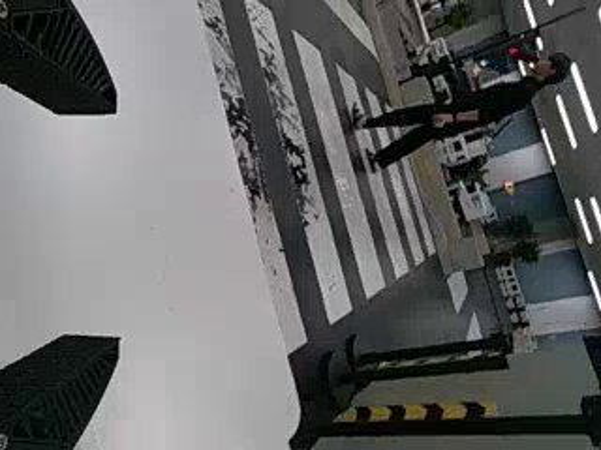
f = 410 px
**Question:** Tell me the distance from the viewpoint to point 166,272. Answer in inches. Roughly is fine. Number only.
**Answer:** 17

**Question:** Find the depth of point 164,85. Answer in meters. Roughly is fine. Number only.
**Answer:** 0.53

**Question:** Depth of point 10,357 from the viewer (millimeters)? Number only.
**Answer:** 286

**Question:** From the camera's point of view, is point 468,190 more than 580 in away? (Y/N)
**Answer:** N

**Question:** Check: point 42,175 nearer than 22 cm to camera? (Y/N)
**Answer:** N

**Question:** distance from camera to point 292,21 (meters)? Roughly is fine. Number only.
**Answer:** 3.36

